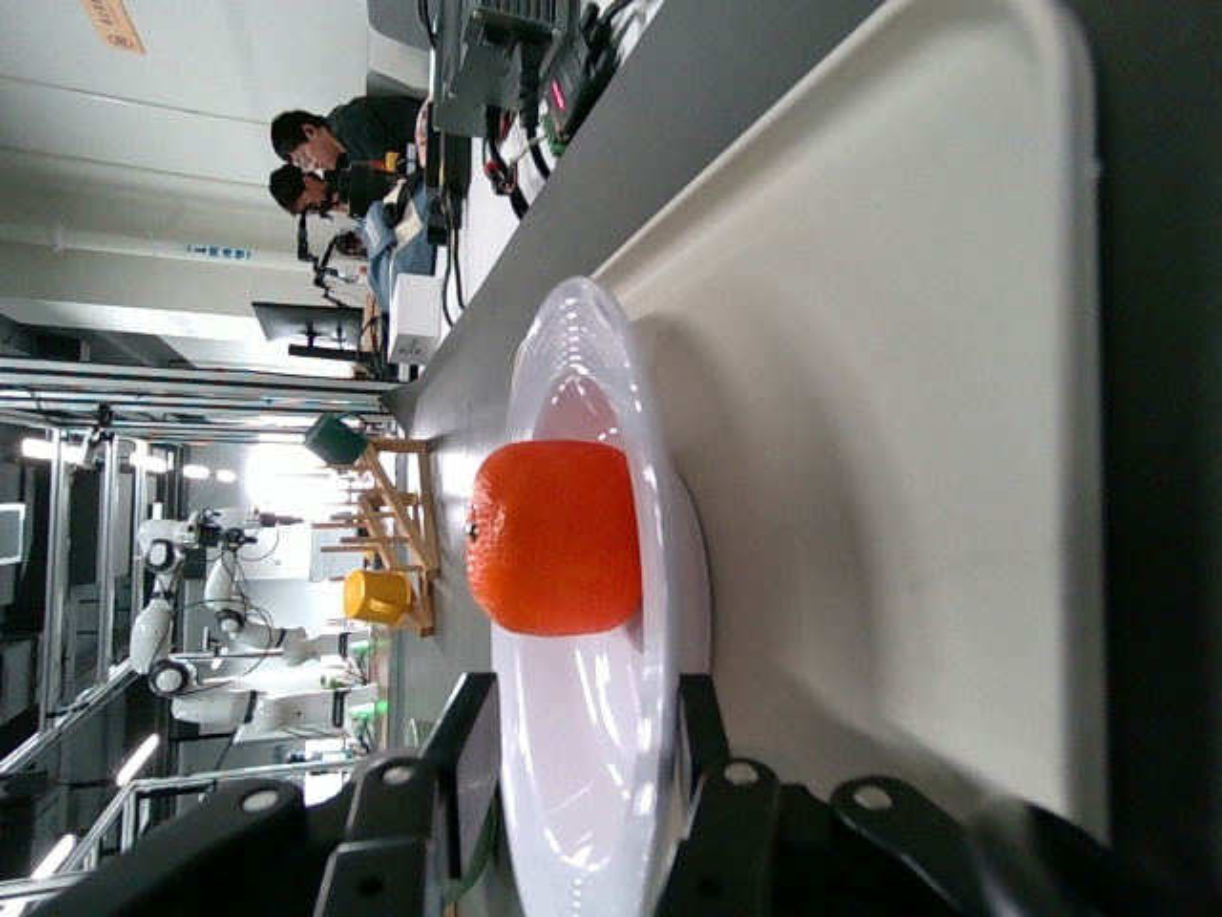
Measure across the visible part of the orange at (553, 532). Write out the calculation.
Real size: about 6.2 cm
Edges: (553, 440), (553, 637)
Size in the image = 637 - 440 = 197 px
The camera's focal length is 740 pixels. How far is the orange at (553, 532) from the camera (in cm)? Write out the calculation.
Depth = focal length * real size / size in the image = 740 * 6.2 / 197 = 23.3 cm
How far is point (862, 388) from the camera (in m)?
0.154
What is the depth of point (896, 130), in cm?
14.7
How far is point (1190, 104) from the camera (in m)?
0.097
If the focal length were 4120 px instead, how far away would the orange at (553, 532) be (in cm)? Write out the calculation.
Depth = focal length * real size / size in the image = 4120 * 6.2 / 197 = 129.7 cm
